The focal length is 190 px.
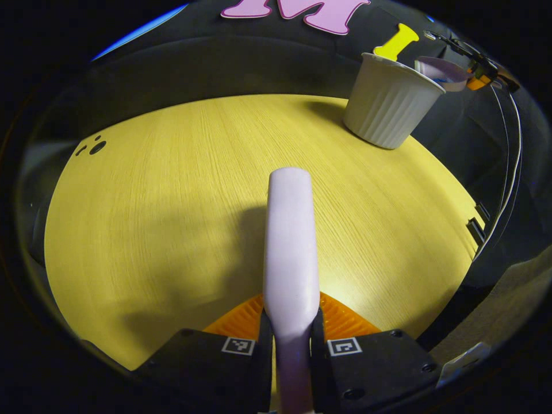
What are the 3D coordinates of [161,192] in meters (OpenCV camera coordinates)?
(-0.161, -0.023, 0.223)

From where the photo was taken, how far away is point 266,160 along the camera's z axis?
11.34 inches

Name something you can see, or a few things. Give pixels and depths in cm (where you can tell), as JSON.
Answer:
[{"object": "pale broom handle", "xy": [290, 241], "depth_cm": 11.8}, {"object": "yellow desktop", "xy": [164, 201], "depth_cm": 21.6}, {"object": "dustpan", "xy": [441, 71]}, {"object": "bin", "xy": [390, 100], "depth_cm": 25.8}]

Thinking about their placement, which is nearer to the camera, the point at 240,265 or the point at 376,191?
the point at 240,265

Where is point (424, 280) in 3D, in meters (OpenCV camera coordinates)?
(0.229, 0.131, 0.194)

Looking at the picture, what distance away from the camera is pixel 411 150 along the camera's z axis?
1.381 feet

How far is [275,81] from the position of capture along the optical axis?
425mm

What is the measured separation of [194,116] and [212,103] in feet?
0.286

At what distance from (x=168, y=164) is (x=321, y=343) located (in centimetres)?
31.2

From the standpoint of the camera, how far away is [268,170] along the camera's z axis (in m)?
0.276

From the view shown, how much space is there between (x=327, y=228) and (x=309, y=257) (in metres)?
0.124

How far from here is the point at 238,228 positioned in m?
0.214

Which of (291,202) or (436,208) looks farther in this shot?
(436,208)

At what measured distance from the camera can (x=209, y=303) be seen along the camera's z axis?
0.159m

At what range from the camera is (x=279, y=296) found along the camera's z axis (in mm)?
100

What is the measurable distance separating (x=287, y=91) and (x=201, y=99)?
0.880 ft

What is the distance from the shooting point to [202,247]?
0.193 metres

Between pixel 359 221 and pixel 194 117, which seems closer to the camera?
pixel 359 221
